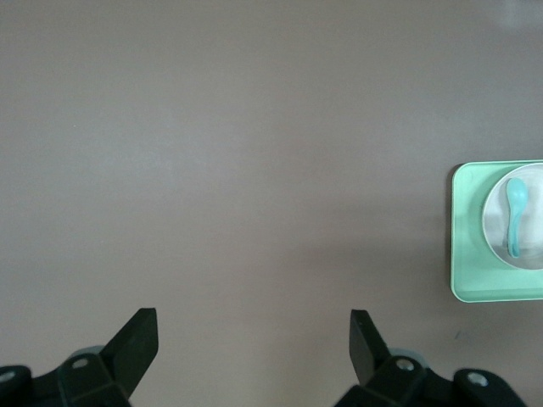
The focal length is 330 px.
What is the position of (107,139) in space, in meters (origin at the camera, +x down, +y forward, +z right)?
(-0.122, 0.589, -0.300)

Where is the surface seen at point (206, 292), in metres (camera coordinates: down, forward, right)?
(0.162, 0.620, -0.127)

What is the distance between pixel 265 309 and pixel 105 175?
385 millimetres

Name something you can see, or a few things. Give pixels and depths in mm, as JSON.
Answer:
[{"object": "tray", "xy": [462, 255], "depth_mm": 619}]

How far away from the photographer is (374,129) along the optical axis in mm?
594

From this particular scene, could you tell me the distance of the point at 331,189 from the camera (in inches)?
23.77

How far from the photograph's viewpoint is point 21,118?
583mm

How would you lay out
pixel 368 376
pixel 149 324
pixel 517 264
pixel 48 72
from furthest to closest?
pixel 517 264 > pixel 48 72 > pixel 149 324 > pixel 368 376

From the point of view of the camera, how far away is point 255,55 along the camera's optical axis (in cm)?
57.8

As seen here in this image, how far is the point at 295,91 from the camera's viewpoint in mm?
585

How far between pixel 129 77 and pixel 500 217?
0.723m

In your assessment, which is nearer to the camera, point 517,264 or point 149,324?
point 149,324

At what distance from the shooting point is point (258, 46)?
57.6cm

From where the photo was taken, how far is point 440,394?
0.098m

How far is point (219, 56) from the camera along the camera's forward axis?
57.7 centimetres

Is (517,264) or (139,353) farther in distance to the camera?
(517,264)

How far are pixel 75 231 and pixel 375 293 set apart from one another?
57.5 centimetres

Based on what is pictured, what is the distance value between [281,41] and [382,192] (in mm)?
325
